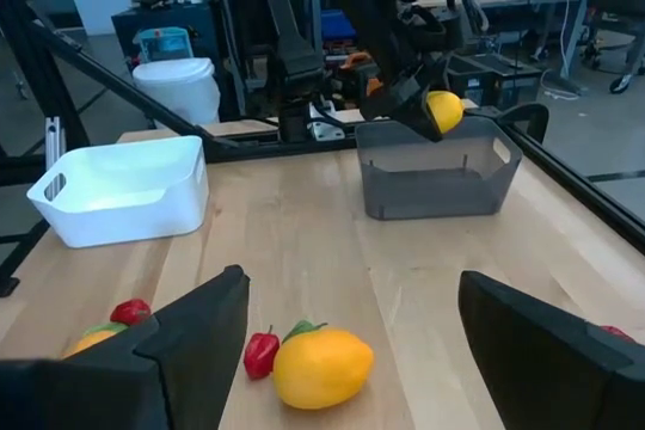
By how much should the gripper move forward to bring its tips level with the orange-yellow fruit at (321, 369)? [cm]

Around 12.8 centimeters to go.

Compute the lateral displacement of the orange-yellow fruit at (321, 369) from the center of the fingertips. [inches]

It comes to 0.5 inches left.

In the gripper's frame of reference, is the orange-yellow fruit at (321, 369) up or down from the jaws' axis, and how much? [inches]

The gripper should go 5.8 inches down.

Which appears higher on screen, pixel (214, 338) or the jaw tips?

In the photo, the jaw tips appear higher than pixel (214, 338).

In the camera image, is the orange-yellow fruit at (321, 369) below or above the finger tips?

The orange-yellow fruit at (321, 369) appears below the finger tips in the camera image.

